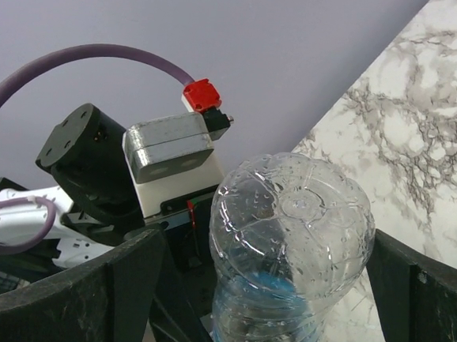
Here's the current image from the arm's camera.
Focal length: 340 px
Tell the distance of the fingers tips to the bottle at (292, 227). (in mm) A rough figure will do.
30 millimetres.
